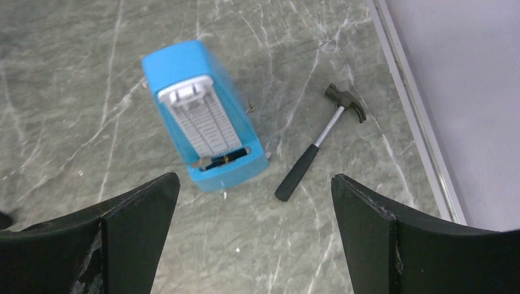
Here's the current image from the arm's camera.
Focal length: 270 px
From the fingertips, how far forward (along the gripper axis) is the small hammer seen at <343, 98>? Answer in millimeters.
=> Around 191 mm forward.
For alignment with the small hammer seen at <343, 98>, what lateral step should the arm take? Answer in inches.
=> 4.3 in to the right, more or less.
